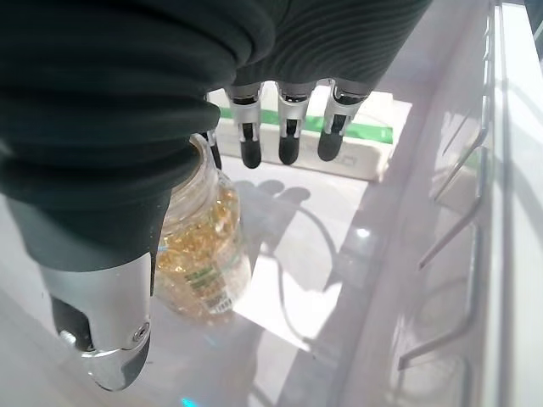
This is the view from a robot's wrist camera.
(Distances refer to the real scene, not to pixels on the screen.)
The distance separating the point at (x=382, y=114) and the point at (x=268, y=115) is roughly 10.9 centimetres.
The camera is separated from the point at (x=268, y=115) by 26.6 centimetres.
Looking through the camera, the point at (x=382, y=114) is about 24.6 centimetres away.
